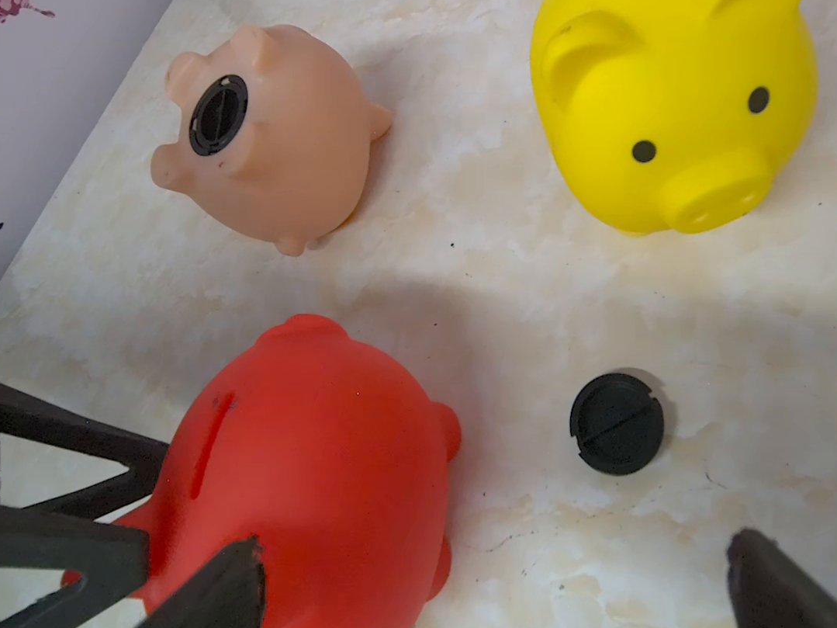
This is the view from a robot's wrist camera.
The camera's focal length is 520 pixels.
Question: Please report the left/right offset of the peach piggy bank at 281,124 from the gripper. Answer in millimeters.
Answer: 110mm left.

Question: Looking at the image, how far left or right of the fingertips is the yellow piggy bank at 675,63? Answer in millimeters.
Answer: 56mm right.

Question: How much reach is still needed along the approach axis to get level with the peach piggy bank at 281,124? Answer in millimeters.
Answer: 207mm.

Question: What side-to-side motion aligns the claw with the red piggy bank at 313,448? Answer in millimeters.
Answer: 58mm left.

Question: Find how much the peach piggy bank at 281,124 is above or below the end effector axis, per the wrist camera. Answer in millimeters.
Answer: 31mm up.

Question: What is the forward (approach-axis) distance from the jaw tips to the yellow piggy bank at 675,63? Answer in millimeters.
Answer: 113mm.

Question: How far above or below the gripper's pointing line does the yellow piggy bank at 675,63 sit in the in-hand camera? Answer in millimeters.
Answer: 69mm up.

